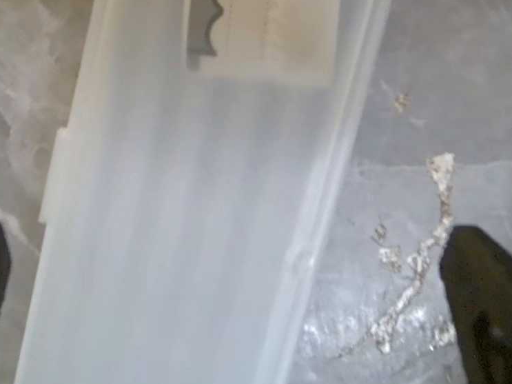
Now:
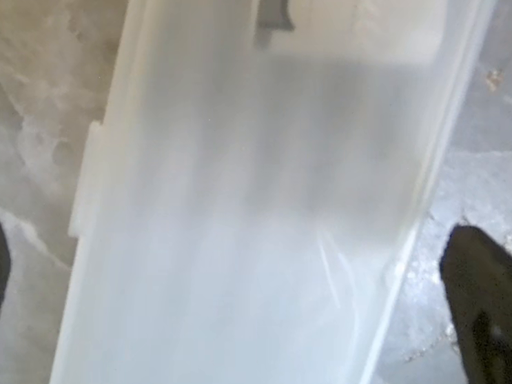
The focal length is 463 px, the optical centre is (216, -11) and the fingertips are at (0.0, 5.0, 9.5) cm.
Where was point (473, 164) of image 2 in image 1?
[386, 176]
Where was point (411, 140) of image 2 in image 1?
[319, 152]
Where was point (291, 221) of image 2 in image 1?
[224, 222]
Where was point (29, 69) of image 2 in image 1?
[16, 86]
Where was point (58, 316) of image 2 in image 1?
[29, 297]
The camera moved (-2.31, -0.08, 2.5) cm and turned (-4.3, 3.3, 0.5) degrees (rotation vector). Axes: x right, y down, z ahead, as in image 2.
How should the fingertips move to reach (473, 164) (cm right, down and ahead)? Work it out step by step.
Match in image 1: (386, 176)
Lens distortion: small
Corrected for the turn = (386, 176) rotated by (4.3, -3.3, -0.5) degrees = (354, 132)
Disparity in x = 354 - 473 = -119 px
Pixels from centre = 354 - 216 = 138 px
Depth = (focal length · move right - pixels from centre · move ahead) / disparity = (463 · (-2.31) - 138 · 2.5) / (-119) = (-1069.53 - 345) / (-119) = -1414.53 / (-119) = 11.9 cm
Right of the camera ≈ 6.6 cm
Down from the camera ≈ 4.2 cm
Offset = (right, down, depth) - fingertips = (6.6, 4.2, 11.9) - (0.0, 5.0, 9.5) = (6.6, -0.8, 2.4) cm
Would the fingertips close on that exact spot? no
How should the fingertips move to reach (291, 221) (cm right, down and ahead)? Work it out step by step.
Match in image 1: (224, 222)
Lens distortion: small
Corrected for the turn = (224, 222) rotated by (4.3, -3.3, -0.5) degrees = (199, 180)
Disparity in x = 199 - 291 = -92 px
Pixels from centre = 199 - 216 = -17 px
Depth = (focal length · move right - pixels from centre · move ahead) / disparity = (463 · (-2.31) - (-17) · 2.5) / (-92) = (-1069.53 - (-42.5)) / (-92) = -1027.03 / (-92) = 11.2 cm
Right of the camera ≈ 1.8 cm
Down from the camera ≈ 5.3 cm
Offset = (right, down, depth) - fingertips = (1.8, 5.3, 11.2) - (0.0, 5.0, 9.5) = (1.8, 0.3, 1.7) cm
Would the fingertips close on that exact spot? maybe
